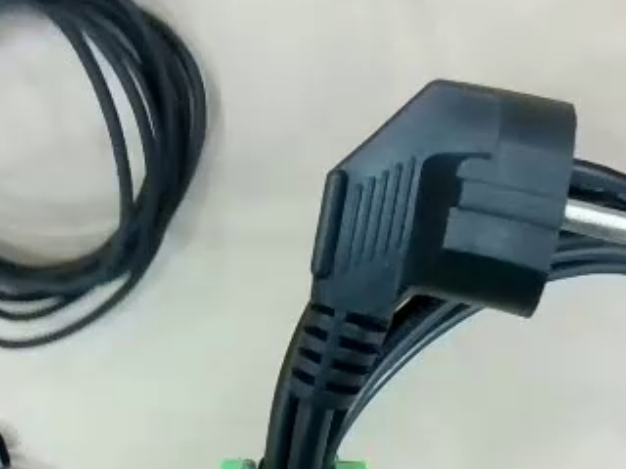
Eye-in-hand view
Pixel (480, 382) — depth, in mm?
Answer:
About 299 mm
Camera distance of pixel (546, 415), in mm?
Answer:
About 308 mm
Tell me the distance between pixel (40, 2) and pixel (325, 395). (Unit: mm)
Answer:
About 172 mm
How far away from the viewer does pixel (231, 415) sit, in mm?
Answer:
About 300 mm
What is the distance between the camera and pixel (611, 67), in mm?
Answer:
About 246 mm
distance camera pixel (40, 2)
(Unit: mm)
Answer:
About 218 mm
